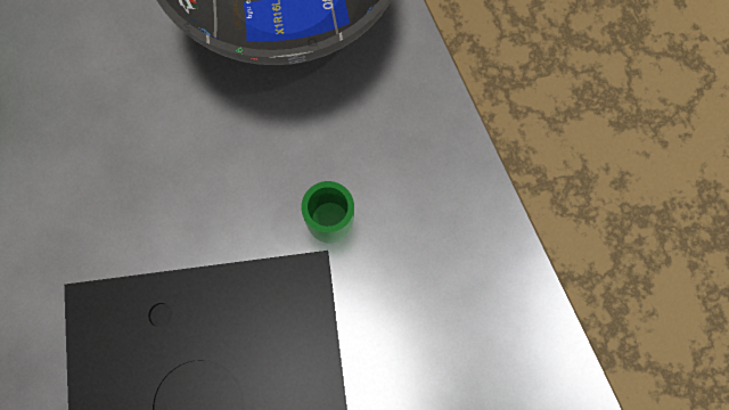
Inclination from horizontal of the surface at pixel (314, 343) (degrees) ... 0
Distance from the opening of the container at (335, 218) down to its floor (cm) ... 3.4
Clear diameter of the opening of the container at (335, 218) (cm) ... 2.4
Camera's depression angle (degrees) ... 76
